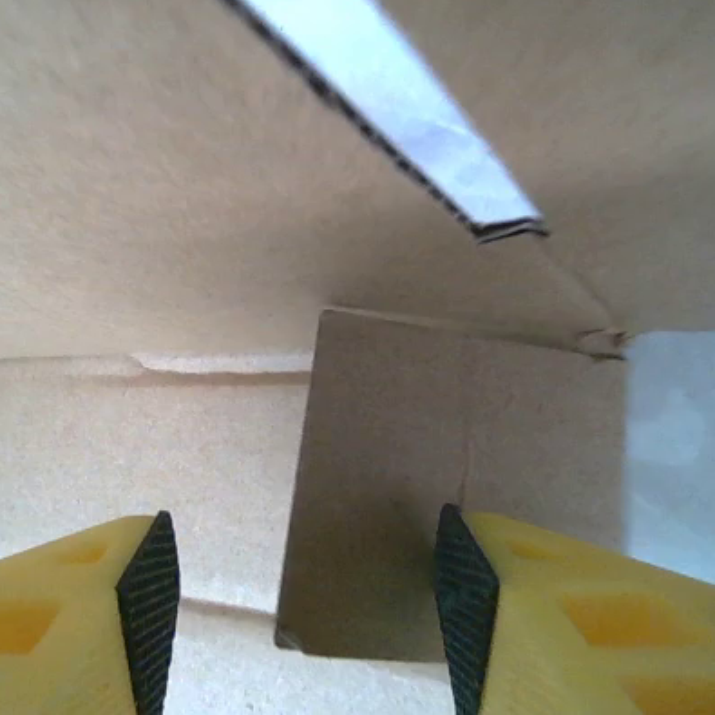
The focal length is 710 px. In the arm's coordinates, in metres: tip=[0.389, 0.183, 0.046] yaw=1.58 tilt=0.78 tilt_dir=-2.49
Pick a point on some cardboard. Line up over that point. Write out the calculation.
Cardboard: pixel (424, 417)
Spot straight below the gripper: (305, 551)
Offset right in the picture ~ 0.011 m
Offset up in the picture ~ 0.017 m
Picture right, in the arm's axes = (cos(yaw), sin(yaw)) = (cos(1.58), sin(1.58)) = (-0.009, 1.000)
Picture up, in the arm's axes = (-sin(yaw), cos(yaw)) = (-1.000, -0.009)
Move = offset right * picture right + offset up * picture up = 0.011 * (-0.009, 1.000) + 0.017 * (-1.000, -0.009) = (-0.017, 0.011) m
Goal = tip + move = (0.389, 0.183) + (-0.017, 0.011) = (0.372, 0.194) m
Distance to move = sqrt((-0.017)**2 + 0.011**2) = 0.02025 m
Lined up to begin with (within 0.02 m)? 0.02025 >= 0.02, so no
